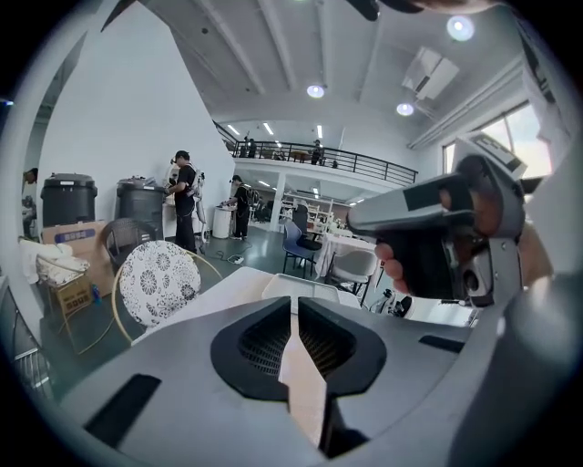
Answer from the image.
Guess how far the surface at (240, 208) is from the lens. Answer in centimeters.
320.3 centimeters
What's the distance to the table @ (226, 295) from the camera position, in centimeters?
46.3 centimeters
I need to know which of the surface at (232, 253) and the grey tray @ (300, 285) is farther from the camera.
the surface at (232, 253)
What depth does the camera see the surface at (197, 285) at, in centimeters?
62.6 centimeters
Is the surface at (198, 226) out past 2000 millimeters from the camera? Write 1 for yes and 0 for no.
1
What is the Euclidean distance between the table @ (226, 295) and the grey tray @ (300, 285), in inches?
13.2 inches
